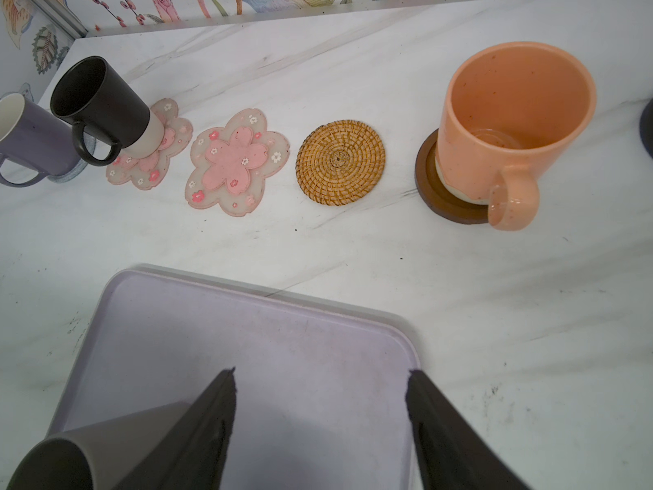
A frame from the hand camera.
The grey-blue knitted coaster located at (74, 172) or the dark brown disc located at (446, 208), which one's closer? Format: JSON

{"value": "dark brown disc"}

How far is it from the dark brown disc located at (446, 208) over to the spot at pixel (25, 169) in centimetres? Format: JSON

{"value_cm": 69.9}

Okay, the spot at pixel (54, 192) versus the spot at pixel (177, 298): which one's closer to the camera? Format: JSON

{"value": "spot at pixel (177, 298)"}

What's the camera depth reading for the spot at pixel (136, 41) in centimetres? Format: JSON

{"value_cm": 51.1}

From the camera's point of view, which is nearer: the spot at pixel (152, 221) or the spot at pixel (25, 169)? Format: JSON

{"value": "spot at pixel (152, 221)"}

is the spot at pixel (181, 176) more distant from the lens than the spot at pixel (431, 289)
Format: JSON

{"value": true}

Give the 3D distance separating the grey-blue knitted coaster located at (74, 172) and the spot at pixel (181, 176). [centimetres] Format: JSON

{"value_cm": 21.6}

